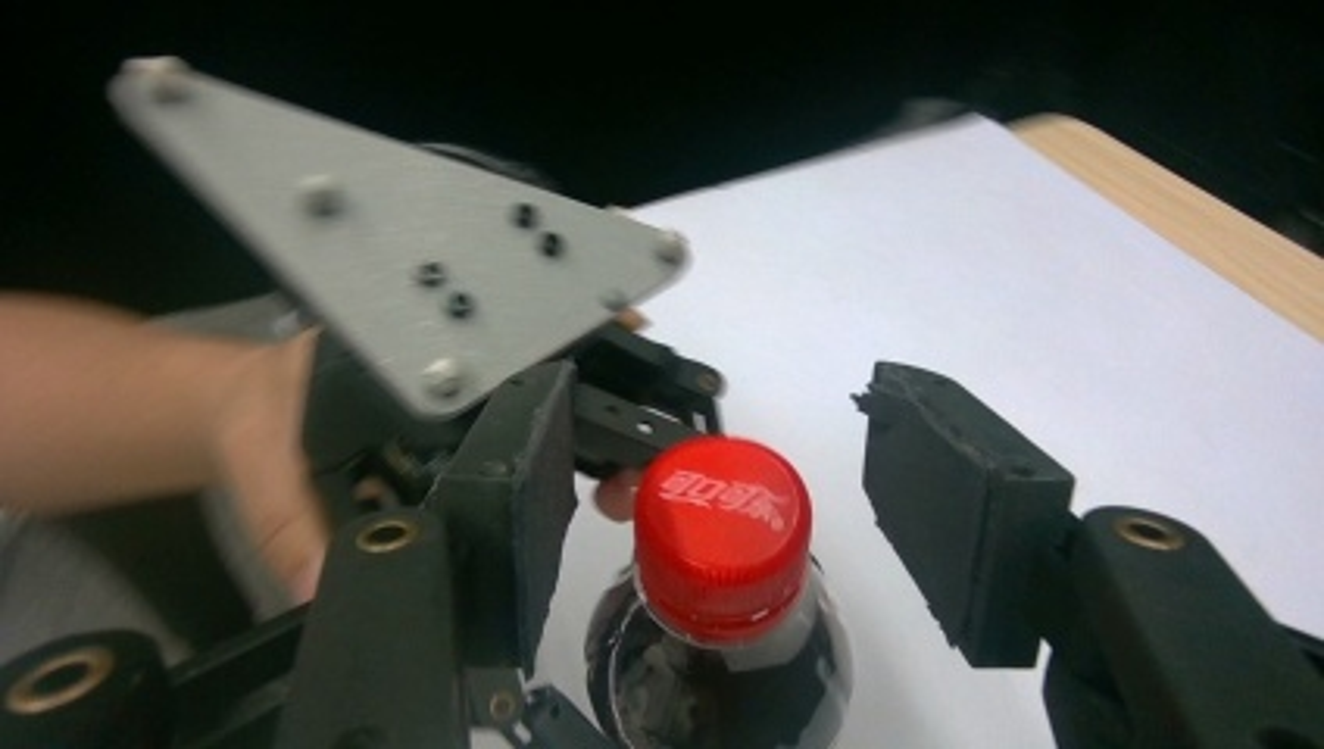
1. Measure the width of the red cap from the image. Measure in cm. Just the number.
2.2
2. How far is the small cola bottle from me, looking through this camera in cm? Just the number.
10.1
